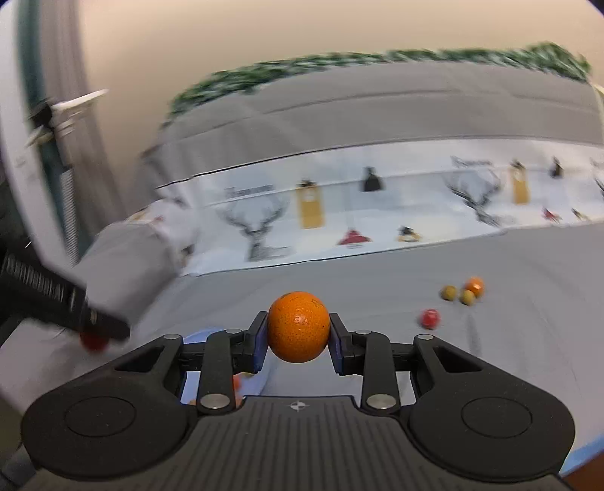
**How far from the camera would you say the orange at pixel <298, 327> is? I need it in cm. Leave out the unit.**
12.0

**What distance is the spot at pixel <255, 224> from the camera at? I need it in cm. Leave out the unit.**
76.7

**The spot at pixel <312, 170> — depth? I need it in cm. Leave out the unit.**
70.6

**distance camera the spot at pixel <139, 310>
I need it in cm. Leave out the unit.**
53.4

**Estimate the distance from the camera to the spot at pixel <401, 309>. I need it in cm. Leave out the unit.**
46.0

**Straight-line distance, the spot at pixel <401, 309> to the orange at pixel <298, 327>? I need it in cm. Leave out the unit.**
39.0

**How much deeper does the spot at pixel <176, 34> sit in the image than the spot at pixel <381, 382>? I need it in cm. Leave out the unit.**
65.4

**Depth to the spot at pixel <155, 108>, please. I need it in cm. Leave out the unit.**
86.5

